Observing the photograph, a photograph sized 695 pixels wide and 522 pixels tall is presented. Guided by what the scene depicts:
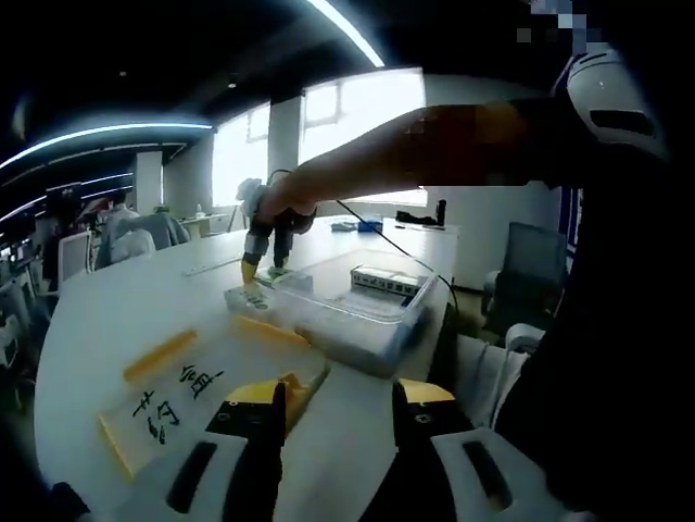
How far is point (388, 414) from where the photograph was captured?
0.559 ft

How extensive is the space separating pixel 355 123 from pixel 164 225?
7.813 ft

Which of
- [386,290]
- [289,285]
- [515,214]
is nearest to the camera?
[289,285]

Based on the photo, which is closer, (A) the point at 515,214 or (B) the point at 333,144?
(A) the point at 515,214

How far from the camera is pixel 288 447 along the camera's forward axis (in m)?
0.135

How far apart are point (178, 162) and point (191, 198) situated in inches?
55.46

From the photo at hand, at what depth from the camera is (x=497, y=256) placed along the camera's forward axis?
1.974 metres

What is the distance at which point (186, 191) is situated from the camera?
166.30 inches

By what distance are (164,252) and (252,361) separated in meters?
0.892

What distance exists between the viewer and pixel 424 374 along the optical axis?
0.713 feet

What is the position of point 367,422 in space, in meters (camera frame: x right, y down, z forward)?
(0.020, 0.123, 0.163)

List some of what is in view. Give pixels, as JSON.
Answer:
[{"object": "green box", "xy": [278, 281]}, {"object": "clear plastic storage bin", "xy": [358, 321]}]

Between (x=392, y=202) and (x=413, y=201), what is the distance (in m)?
0.232

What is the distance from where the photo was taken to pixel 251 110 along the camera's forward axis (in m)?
2.937

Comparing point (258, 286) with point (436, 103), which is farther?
point (436, 103)

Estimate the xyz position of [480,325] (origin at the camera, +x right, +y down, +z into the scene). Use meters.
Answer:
(1.105, 0.407, 1.593)

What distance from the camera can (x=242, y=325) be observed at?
261 mm

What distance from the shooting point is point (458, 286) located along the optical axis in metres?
2.268
